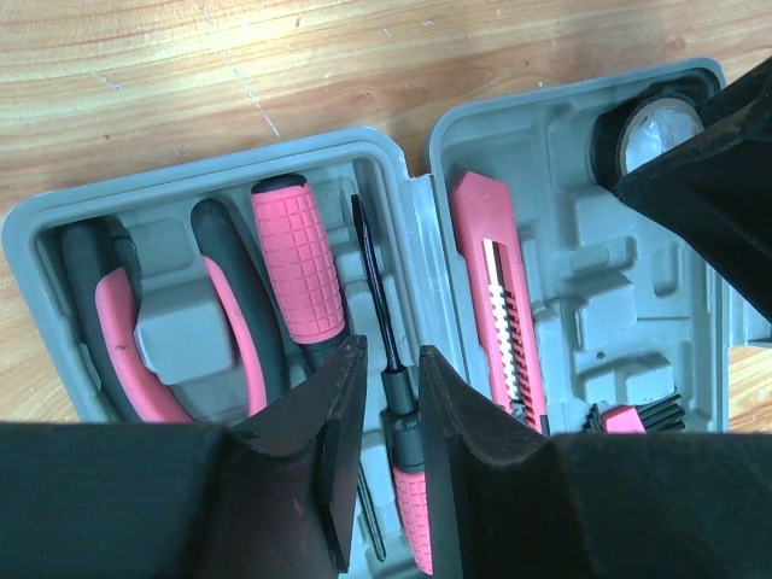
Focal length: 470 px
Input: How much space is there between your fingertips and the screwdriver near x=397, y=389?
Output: 0.033m
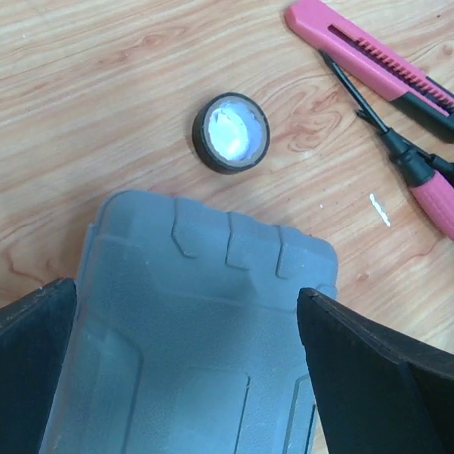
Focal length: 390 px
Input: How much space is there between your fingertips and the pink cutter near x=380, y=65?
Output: 0.204m
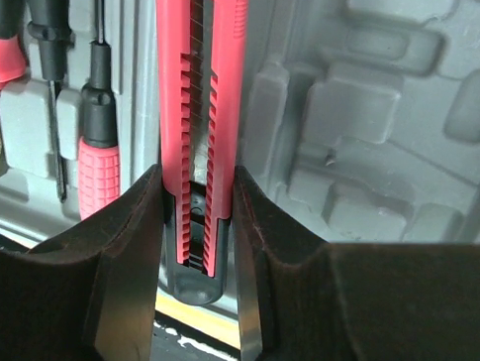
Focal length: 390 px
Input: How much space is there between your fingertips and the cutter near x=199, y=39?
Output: 0.063m
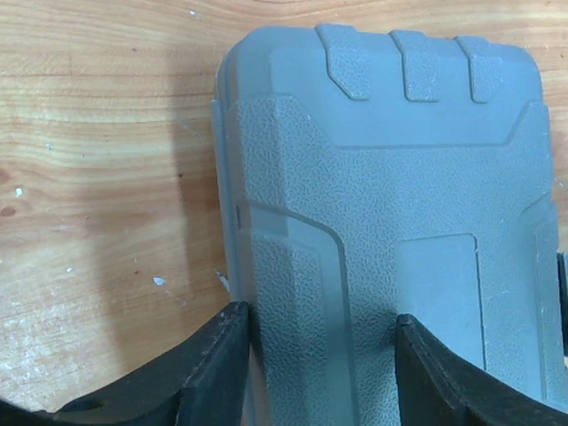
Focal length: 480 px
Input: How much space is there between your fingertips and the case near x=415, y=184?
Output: 0.052m
